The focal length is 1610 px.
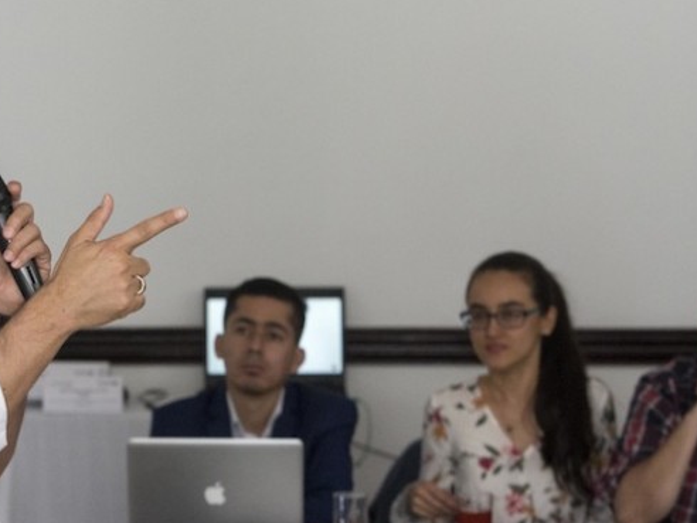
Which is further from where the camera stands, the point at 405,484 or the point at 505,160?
the point at 505,160

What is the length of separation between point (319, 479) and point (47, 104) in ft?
5.98

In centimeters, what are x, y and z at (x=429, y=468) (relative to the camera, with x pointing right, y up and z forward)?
(19, -49, 384)

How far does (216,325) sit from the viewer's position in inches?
200

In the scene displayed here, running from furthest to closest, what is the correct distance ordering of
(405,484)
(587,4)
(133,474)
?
1. (587,4)
2. (405,484)
3. (133,474)

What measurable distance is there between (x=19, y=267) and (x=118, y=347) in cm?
318

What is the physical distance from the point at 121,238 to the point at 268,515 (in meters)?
1.56

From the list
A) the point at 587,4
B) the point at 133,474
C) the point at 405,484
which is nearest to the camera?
the point at 133,474

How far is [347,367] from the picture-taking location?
5.15 m

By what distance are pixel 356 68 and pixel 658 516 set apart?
6.68 feet

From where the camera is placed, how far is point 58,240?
517cm

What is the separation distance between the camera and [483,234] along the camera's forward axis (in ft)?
16.9

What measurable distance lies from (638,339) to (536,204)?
0.53 m

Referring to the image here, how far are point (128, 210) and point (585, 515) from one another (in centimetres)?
198

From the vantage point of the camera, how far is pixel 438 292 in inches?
203

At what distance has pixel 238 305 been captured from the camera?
4.12 metres

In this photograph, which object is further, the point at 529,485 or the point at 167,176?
the point at 167,176

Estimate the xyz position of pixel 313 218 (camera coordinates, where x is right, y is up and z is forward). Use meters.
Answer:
(-0.11, 0.14, 5.15)

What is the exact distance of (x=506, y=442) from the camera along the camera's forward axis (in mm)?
3785

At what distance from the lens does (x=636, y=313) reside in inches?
204

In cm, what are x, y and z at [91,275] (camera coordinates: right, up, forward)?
(-29, -2, 179)

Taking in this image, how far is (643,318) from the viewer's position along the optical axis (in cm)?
517

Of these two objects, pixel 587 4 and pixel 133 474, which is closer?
pixel 133 474
